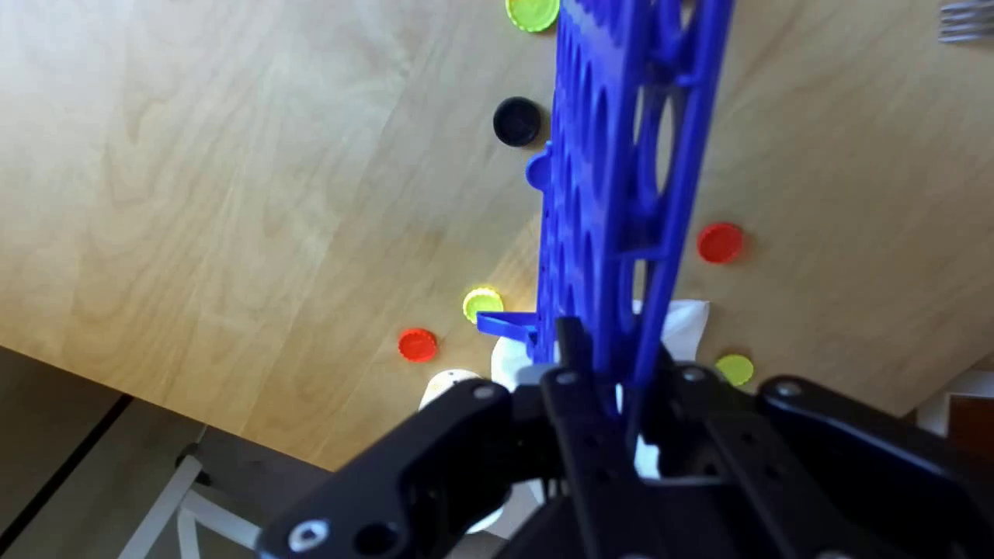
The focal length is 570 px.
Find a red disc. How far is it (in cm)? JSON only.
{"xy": [719, 239], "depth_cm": 41.2}
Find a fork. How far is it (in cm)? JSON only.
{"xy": [960, 32], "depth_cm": 33.8}
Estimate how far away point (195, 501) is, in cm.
98.4
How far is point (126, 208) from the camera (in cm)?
41.8
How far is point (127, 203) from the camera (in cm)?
41.6
